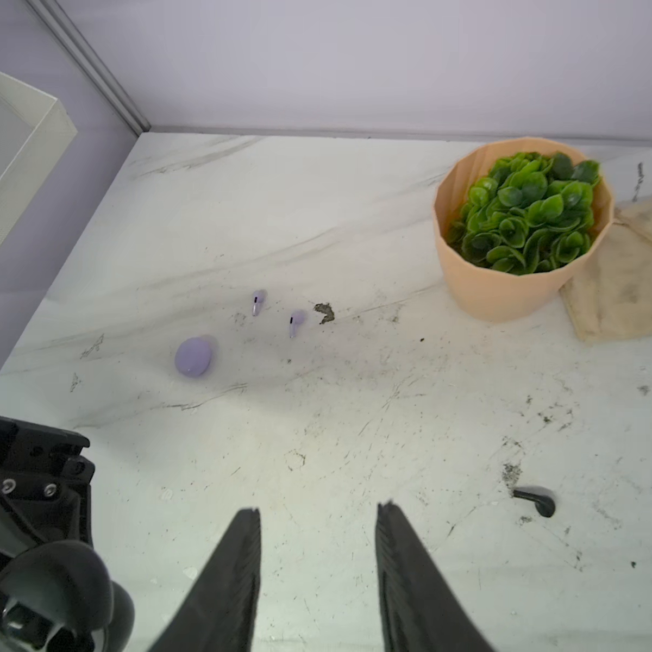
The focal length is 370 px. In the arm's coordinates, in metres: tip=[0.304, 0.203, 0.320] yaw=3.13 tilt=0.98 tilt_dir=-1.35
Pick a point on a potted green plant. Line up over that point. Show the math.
Potted green plant: at (498, 288)
Going straight down, the gripper lands at: (415, 518)
Error right in the image ≈ 0.100 m
Error up in the image ≈ 0.163 m
Image right, in the arm's axes = (cos(yaw), sin(yaw)) = (cos(3.13), sin(3.13)) = (-1.000, 0.012)
Image up, in the arm's axes = (-sin(yaw), cos(yaw)) = (-0.012, -1.000)
Move = error right × image right + error up × image up = 0.100 × (-1.000, 0.012) + 0.163 × (-0.012, -1.000) = (-0.102, -0.162) m
Goal = tip + move = (0.304, 0.203) + (-0.102, -0.162) = (0.202, 0.041) m
Length of the move = √((-0.102)² + (-0.162)²) = 0.191 m
Already lined up (within 0.02 m)? 0.191 ≥ 0.02, so no
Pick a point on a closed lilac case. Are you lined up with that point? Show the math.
Closed lilac case: at (194, 356)
Going straight down, the gripper lands at: (415, 518)
Error right in the image ≈ -0.260 m
Error up in the image ≈ 0.180 m
Image right, in the arm's axes = (cos(yaw), sin(yaw)) = (cos(3.13), sin(3.13)) = (-1.000, 0.012)
Image up, in the arm's axes = (-sin(yaw), cos(yaw)) = (-0.012, -1.000)
Move = error right × image right + error up × image up = -0.260 × (-1.000, 0.012) + 0.180 × (-0.012, -1.000) = (0.258, -0.183) m
Goal = tip + move = (0.304, 0.203) + (0.258, -0.183) = (0.562, 0.020) m
Length of the move = √(0.258² + (-0.183)²) = 0.316 m
Lined up (within 0.02 m)? 0.316 ≥ 0.02, so no
